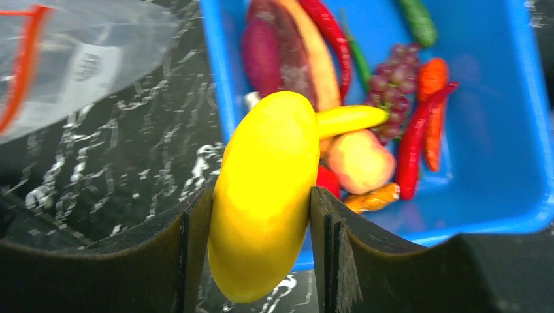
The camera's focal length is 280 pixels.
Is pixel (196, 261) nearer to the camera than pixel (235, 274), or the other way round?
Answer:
pixel (196, 261)
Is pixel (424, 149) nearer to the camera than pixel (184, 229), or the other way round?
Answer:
pixel (184, 229)
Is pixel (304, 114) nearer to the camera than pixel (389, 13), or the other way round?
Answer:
pixel (304, 114)
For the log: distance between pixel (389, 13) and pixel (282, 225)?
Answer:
376 mm
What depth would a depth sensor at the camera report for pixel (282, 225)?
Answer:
135 mm
